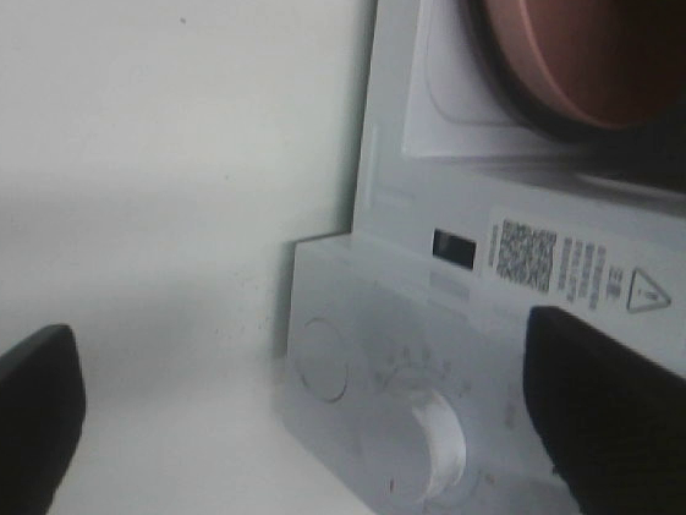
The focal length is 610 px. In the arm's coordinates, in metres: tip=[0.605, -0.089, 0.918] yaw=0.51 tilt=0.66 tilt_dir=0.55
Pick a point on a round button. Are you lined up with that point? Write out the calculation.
Round button: pixel (412, 438)
Spot straight below the gripper: (58, 188)
Offset right in the picture ≈ 0.074 m
Offset up in the picture ≈ -0.075 m
Picture right, in the arm's axes = (cos(yaw), sin(yaw)) = (cos(0.51), sin(0.51)) = (0.873, 0.488)
Picture up, in the arm's axes = (-sin(yaw), cos(yaw)) = (-0.488, 0.873)
Move = offset right × picture right + offset up × picture up = 0.074 × (0.873, 0.488) + (-0.075) × (-0.488, 0.873) = (0.101, -0.029) m
Target = tip + move = (0.605, -0.089) + (0.101, -0.029) = (0.706, -0.118) m
Length of the move = √(0.101² + (-0.029)²) = 0.105 m
Lined up (within 0.02 m)? 0.105 ≥ 0.02, so no
